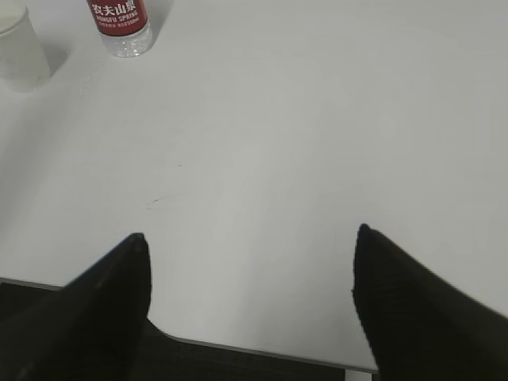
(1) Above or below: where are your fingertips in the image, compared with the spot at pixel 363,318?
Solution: Above.
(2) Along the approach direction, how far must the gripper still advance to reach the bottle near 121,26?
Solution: 16.2 in.
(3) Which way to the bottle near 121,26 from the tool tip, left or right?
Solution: Left.
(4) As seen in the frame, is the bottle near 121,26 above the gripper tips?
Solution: Yes.
